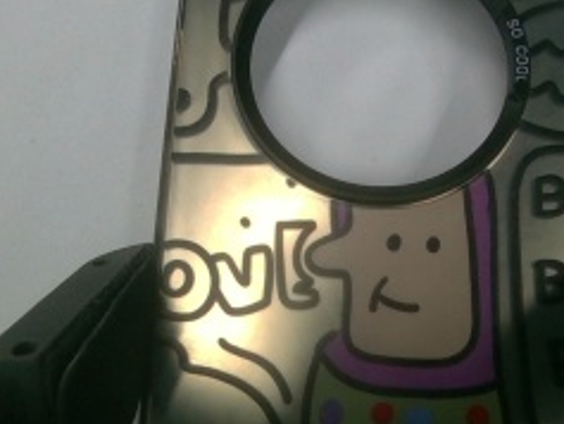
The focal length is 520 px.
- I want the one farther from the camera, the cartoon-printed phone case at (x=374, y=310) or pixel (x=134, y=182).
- For the cartoon-printed phone case at (x=374, y=310) versus pixel (x=134, y=182), the deeper object is pixel (x=134, y=182).
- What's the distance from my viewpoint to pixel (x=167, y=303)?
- From the viewpoint of this photo, pixel (x=167, y=303) is 8.2 cm away.
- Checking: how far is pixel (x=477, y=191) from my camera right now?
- Measured from the camera, pixel (x=477, y=191) is 8.2 cm away.
